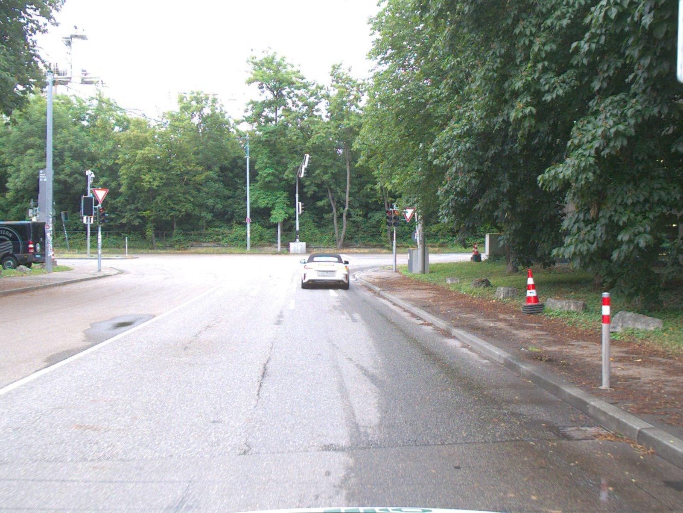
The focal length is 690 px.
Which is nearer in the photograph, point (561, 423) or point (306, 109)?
point (561, 423)

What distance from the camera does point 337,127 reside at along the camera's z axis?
6236cm

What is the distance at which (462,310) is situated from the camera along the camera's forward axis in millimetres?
16318

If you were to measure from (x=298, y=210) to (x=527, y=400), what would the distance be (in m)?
54.6

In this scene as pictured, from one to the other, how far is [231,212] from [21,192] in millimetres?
20166

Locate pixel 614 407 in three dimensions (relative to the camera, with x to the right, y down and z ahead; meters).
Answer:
(2.52, 1.33, 6.38)

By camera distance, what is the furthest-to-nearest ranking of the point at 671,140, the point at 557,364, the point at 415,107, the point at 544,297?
1. the point at 415,107
2. the point at 544,297
3. the point at 671,140
4. the point at 557,364

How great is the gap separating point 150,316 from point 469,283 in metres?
12.3

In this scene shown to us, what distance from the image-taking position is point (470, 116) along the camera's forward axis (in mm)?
17114

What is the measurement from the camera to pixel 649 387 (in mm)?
7307

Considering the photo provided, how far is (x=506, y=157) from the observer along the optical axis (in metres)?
17.6

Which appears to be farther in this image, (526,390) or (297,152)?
(297,152)

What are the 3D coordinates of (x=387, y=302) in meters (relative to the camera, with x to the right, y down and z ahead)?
(1.35, 1.30, 20.33)

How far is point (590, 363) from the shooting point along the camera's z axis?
886 centimetres

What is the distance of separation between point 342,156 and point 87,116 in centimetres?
2444

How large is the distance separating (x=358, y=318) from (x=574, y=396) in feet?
29.5

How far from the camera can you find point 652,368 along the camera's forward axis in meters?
8.35

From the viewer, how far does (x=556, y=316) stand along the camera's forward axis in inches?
553

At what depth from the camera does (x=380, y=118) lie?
28.1 m

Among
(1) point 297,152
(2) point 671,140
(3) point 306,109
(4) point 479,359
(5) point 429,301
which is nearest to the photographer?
(4) point 479,359

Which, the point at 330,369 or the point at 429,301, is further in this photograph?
the point at 429,301

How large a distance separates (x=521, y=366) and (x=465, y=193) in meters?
11.1

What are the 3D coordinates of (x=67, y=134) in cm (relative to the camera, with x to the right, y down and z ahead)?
(-2313, -982, 5811)
